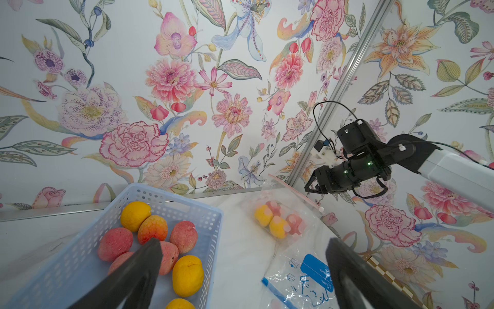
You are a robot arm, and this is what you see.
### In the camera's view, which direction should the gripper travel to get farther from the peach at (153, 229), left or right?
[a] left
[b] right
[b]

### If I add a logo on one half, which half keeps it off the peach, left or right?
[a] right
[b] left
[a]

